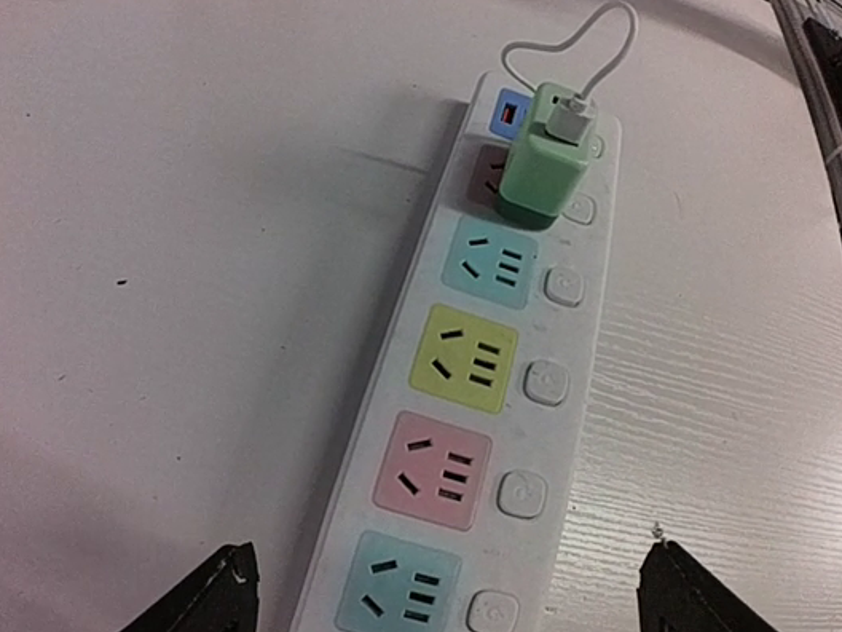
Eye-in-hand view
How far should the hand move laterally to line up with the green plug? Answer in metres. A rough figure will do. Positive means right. +0.03
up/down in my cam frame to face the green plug up
